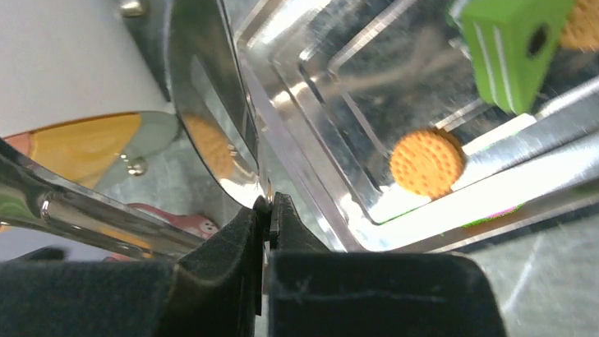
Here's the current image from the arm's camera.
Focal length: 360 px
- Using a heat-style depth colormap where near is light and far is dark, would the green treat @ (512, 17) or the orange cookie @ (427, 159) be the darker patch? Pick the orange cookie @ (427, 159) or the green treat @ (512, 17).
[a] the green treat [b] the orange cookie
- b
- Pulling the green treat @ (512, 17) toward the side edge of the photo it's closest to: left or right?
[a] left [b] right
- b
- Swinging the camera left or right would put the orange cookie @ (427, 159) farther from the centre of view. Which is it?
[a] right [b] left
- b
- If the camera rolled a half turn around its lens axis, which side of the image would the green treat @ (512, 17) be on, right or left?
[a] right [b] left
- b
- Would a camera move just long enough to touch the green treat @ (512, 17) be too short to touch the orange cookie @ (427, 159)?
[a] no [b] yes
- b
